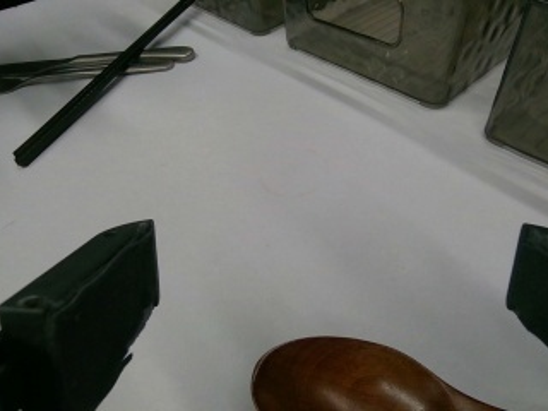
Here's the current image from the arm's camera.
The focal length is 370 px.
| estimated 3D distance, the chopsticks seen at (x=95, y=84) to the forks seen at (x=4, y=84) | 3.9 in |
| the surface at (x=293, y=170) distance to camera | 8.4 in |
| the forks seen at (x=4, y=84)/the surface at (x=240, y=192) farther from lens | the forks seen at (x=4, y=84) |
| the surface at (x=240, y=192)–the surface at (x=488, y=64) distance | 7.4 in |
